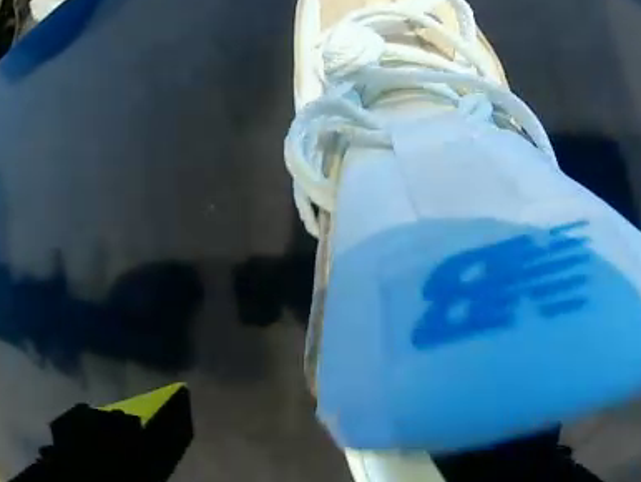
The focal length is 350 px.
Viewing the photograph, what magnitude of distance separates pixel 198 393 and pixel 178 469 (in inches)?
3.98

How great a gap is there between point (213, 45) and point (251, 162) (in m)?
0.088

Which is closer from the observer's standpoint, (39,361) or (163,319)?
(163,319)

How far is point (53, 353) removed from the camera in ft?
0.867

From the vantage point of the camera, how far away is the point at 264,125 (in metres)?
0.199

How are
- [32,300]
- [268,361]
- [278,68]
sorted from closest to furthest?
1. [278,68]
2. [268,361]
3. [32,300]

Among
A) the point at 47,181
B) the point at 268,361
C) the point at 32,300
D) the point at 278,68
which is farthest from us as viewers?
the point at 32,300

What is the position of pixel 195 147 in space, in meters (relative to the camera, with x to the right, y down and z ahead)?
(-0.079, -0.060, 0.208)

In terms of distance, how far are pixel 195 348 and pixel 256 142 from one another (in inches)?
5.67

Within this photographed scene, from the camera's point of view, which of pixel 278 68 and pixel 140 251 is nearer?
pixel 278 68

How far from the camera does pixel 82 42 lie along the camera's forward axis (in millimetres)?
218

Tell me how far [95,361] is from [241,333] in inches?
6.22

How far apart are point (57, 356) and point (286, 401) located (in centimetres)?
24.4

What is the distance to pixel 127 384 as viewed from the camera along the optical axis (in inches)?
9.65

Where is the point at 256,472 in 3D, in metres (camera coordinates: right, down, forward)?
(-0.049, 0.182, 0.230)

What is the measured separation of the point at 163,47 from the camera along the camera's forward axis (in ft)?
0.673

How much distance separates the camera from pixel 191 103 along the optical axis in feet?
0.674

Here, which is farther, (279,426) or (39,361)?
(39,361)

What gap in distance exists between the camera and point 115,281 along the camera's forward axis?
0.766 ft

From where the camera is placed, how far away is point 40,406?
28.8 cm

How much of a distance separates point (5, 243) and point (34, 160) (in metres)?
0.107

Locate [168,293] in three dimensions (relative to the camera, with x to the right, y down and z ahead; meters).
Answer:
(-0.105, 0.036, 0.224)

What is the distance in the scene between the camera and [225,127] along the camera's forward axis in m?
0.203
